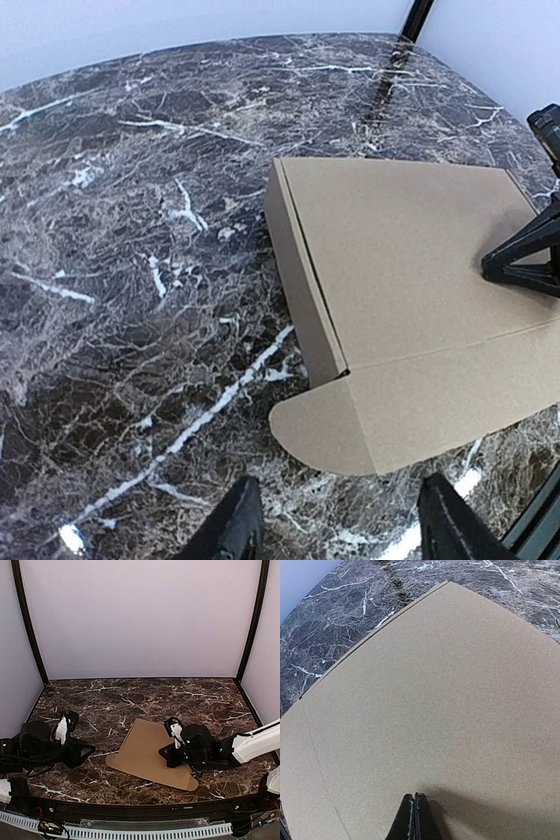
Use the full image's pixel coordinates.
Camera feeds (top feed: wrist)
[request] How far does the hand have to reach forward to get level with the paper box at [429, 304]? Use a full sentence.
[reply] To be level with the paper box at [429, 304], the gripper must still advance 17.4 cm.
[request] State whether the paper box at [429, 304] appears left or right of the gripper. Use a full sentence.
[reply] Aligning the TCP with the paper box at [429, 304] requires a shift to the right.
